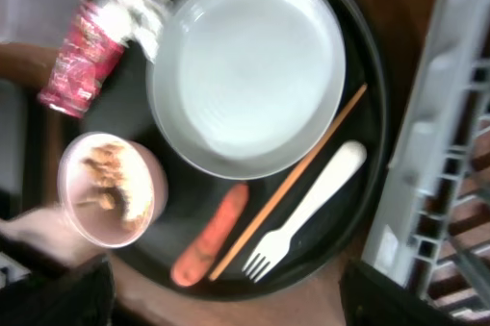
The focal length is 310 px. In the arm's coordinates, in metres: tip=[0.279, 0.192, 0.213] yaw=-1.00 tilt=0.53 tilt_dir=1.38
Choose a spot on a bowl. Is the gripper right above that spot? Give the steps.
Bowl: pixel (95, 221)
Going straight down, the gripper lands at: (311, 182)
Offset right in the image ~ -0.230 m
Offset up in the image ~ -0.055 m
Image right, in the arm's axes = (cos(yaw), sin(yaw)) = (cos(-1.00), sin(-1.00)) = (0.540, -0.841)
Image up, in the arm's axes = (-sin(yaw), cos(yaw)) = (0.841, 0.540)
Move = offset right * image right + offset up * image up = -0.230 * (0.540, -0.841) + (-0.055) * (0.841, 0.540) = (-0.170, 0.164) m
Target = tip + move = (0.279, 0.192) + (-0.170, 0.164) = (0.109, 0.356) m
Length of the move = sqrt((-0.170)**2 + 0.164**2) = 0.236 m
Lined up (within 0.02 m)? 0.236 >= 0.02, so no
